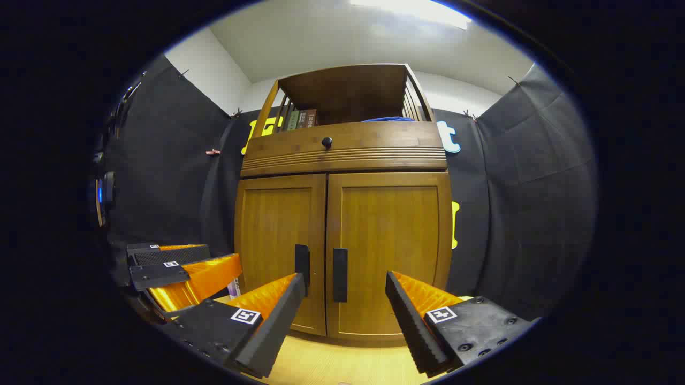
Question: what is distance of the spot at pixel x=438, y=235 to the camera
Answer: 30.5cm

Question: what is distance of the spot at pixel x=268, y=266 to the camera
Answer: 36.1cm

Question: what is distance of the spot at pixel x=260, y=202 to the camera
Answer: 39.7cm

